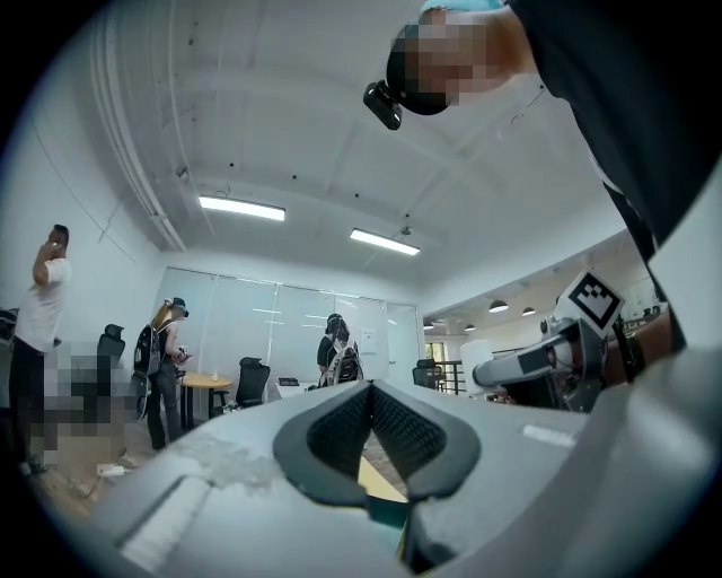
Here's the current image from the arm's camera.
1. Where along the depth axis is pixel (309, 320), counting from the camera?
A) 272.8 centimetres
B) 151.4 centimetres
A
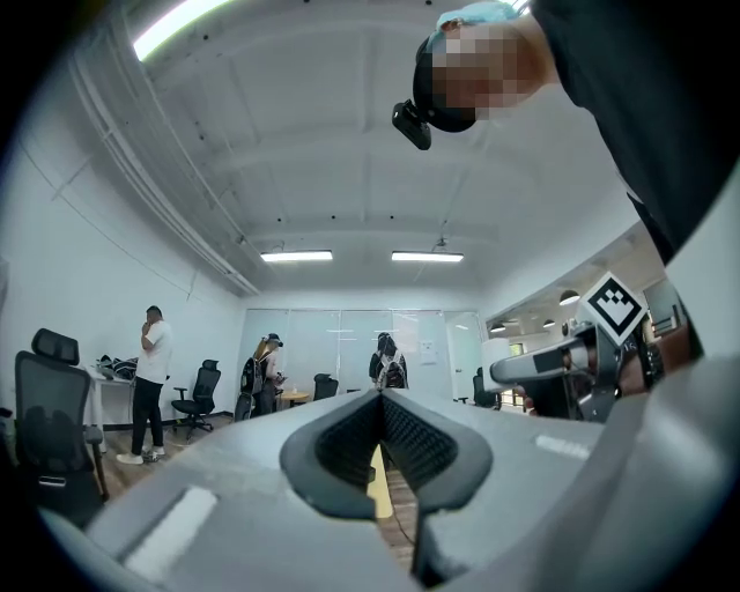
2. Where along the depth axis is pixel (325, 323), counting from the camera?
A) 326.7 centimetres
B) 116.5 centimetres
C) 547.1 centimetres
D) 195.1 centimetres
A
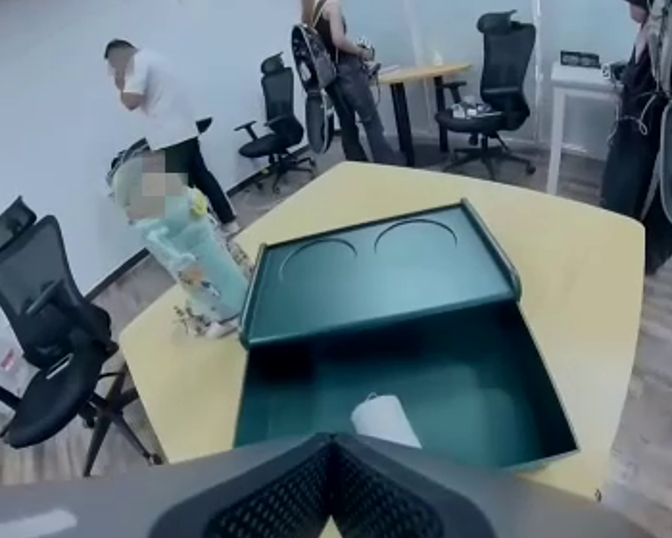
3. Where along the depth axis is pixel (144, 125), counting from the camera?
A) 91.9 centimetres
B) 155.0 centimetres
B
